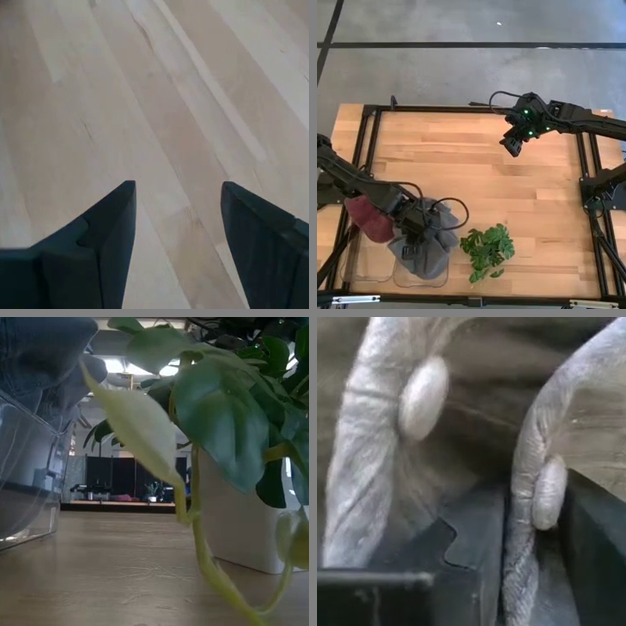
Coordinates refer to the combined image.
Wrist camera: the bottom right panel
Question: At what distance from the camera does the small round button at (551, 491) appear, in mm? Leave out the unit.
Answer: 87

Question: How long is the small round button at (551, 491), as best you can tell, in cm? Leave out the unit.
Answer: 1.7

